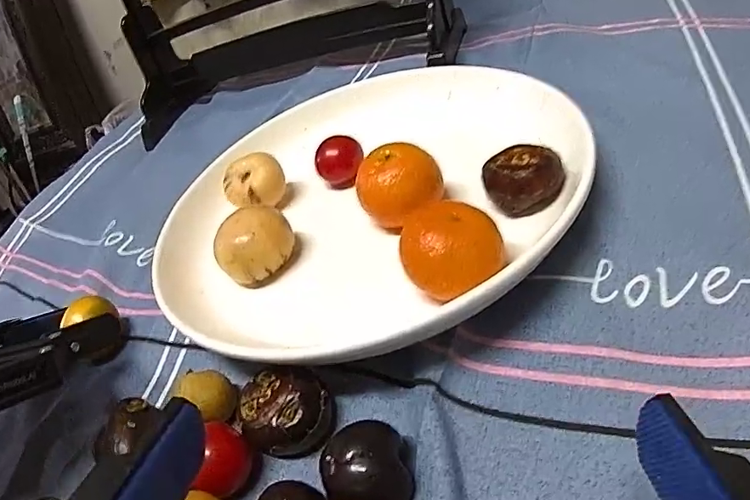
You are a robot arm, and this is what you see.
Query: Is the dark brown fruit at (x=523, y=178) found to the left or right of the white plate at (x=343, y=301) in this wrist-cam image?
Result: right
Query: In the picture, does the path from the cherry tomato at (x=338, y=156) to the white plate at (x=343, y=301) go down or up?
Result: down
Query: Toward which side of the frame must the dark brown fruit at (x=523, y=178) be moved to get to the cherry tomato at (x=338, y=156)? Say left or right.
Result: left
